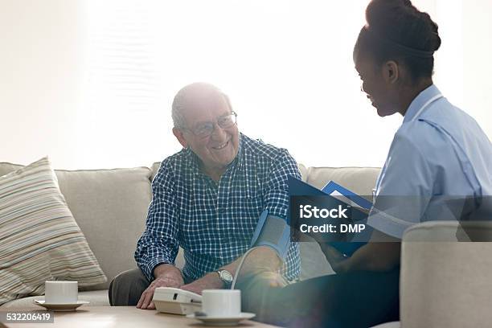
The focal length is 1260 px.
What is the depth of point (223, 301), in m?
2.608
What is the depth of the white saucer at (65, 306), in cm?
295.9
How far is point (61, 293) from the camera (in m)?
2.961
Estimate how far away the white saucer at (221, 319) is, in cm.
261.5
